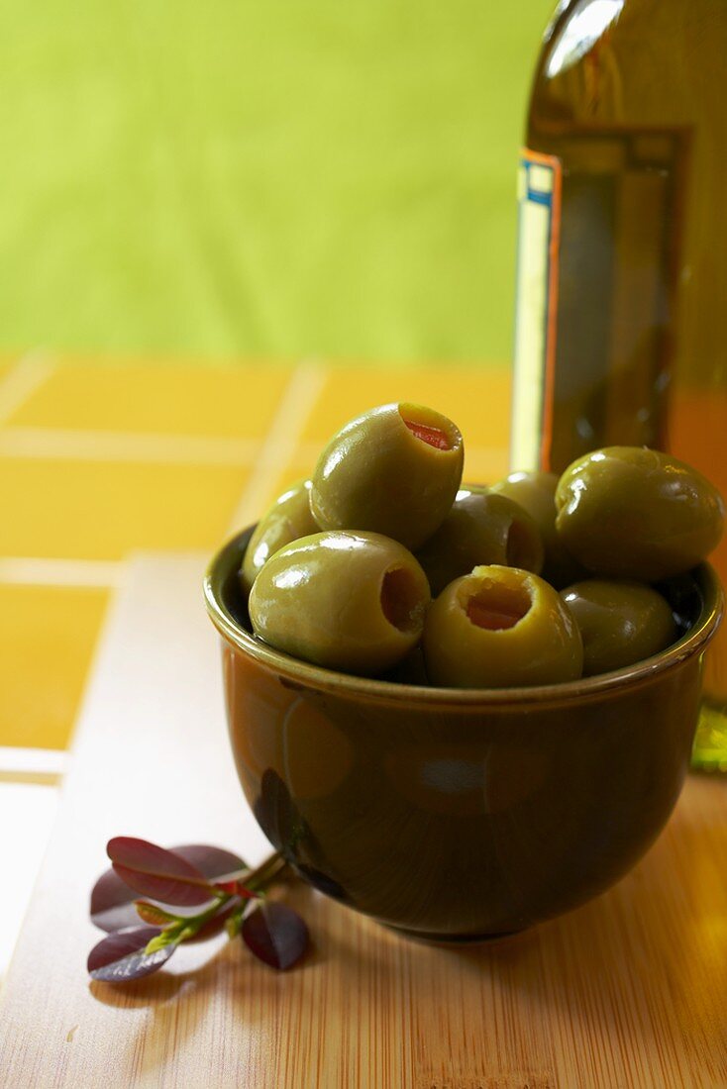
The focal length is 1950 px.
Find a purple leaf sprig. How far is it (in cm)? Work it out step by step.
Location: (186, 908)
Edge pixels: (90, 908), (291, 908)
Apparent span = 291 − 90 = 201 px
True span ≈ 3.6 cm
Distance = focal length × true span / apparent span = 1950 × 3.6 / 201 = 34.9 cm
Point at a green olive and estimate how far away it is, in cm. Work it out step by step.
Location: (343, 600)
Edge pixels: (251, 598), (427, 602)
Apparent span = √((427 − 251)² + (602 − 598)²) = 176 px
True span ≈ 2.9 cm
Distance = focal length × true span / apparent span = 1950 × 2.9 / 176 = 32.1 cm
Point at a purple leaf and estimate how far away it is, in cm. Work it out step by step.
Location: (123, 896)
Edge pixels: (90, 912), (237, 855)
Apparent span = √((237 − 90)² + (912 − 855)²) = 158 px
True span ≈ 2.9 cm
Distance = focal length × true span / apparent span = 1950 × 2.9 / 158 = 35.8 cm
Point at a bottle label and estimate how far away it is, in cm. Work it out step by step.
Location: (534, 307)
Edge pixels: (530, 468), (541, 154)
Apparent span = √((541 − 530)² + (468 − 154)²) = 314 px
True span ≈ 6.9 cm
Distance = focal length × true span / apparent span = 1950 × 6.9 / 314 = 42.9 cm
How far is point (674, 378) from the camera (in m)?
0.43
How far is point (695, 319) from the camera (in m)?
0.42
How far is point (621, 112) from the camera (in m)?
0.42
